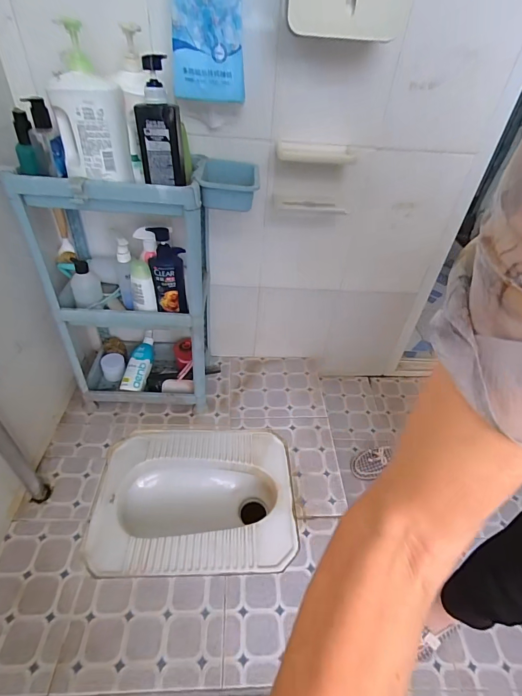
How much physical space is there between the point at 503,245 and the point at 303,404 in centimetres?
101.4

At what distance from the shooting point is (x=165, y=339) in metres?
1.25

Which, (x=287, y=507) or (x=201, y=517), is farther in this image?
(x=201, y=517)

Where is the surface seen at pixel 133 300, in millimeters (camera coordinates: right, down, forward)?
(-315, -117, 892)

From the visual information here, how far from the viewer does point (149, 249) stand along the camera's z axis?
876 millimetres

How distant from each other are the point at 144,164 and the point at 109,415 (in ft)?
2.36

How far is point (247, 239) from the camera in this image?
3.426 ft

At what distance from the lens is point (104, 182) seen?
2.218 feet

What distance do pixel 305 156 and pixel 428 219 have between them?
406 mm

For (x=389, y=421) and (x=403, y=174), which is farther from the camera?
(x=389, y=421)

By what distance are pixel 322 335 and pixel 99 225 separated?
0.76 meters

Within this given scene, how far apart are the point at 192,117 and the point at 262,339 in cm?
68.7

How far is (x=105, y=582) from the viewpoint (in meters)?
0.77

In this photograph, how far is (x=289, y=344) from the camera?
4.188ft

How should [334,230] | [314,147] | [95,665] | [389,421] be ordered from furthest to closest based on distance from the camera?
[389,421]
[334,230]
[314,147]
[95,665]

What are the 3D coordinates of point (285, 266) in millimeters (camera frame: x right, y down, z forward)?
(73, -245, 1080)

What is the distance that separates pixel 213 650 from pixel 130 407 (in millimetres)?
654

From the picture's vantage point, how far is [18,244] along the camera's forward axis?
0.84 m

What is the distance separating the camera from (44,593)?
751 millimetres

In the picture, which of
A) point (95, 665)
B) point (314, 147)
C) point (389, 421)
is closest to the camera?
point (95, 665)

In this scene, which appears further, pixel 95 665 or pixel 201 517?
pixel 201 517

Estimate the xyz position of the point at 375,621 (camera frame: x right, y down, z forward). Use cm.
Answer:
(6.8, 16.2, 21.5)

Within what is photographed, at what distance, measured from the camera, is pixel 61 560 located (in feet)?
2.62
